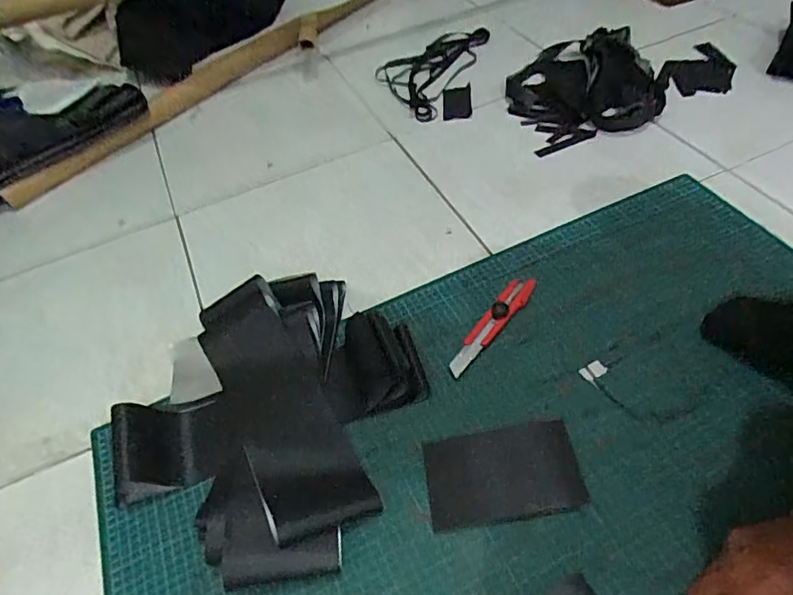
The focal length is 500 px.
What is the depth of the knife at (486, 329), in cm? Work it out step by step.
Opposite edges: (533, 278), (450, 372)
Real size across the line of sight ≈ 15.7 cm
Apparent size = √((533 - 450)² + (372 - 278)²) = 125 px
Distance from the camera = focal length × real size / apparent size = 500 × 15.7 / 125 = 62.8 cm
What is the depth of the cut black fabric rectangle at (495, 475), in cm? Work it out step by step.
Opposite edges: (427, 490), (578, 461)
Real size across the line of sight ≈ 16.1 cm
Apparent size = √((578 - 427)² + (490 - 461)²) = 154 px
Distance from the camera = focal length × real size / apparent size = 500 × 16.1 / 154 = 52.3 cm
